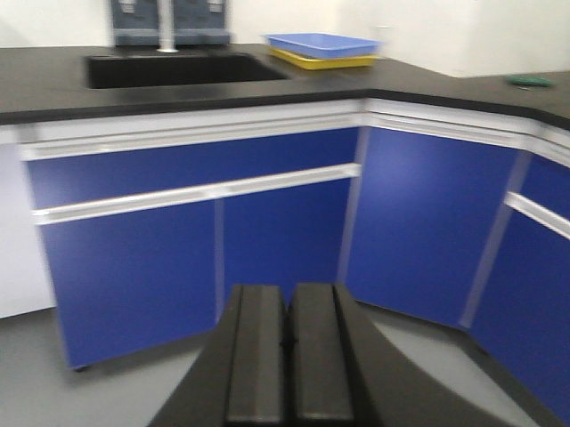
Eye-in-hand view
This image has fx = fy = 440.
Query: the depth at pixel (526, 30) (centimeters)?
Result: 123.4 cm
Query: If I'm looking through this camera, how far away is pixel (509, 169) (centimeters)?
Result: 106.2 cm
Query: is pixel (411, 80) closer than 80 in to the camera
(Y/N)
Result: Y
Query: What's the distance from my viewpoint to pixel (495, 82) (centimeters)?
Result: 120.2 cm
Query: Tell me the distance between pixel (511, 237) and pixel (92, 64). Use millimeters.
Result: 1247 mm
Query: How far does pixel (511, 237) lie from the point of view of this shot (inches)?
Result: 43.6 in
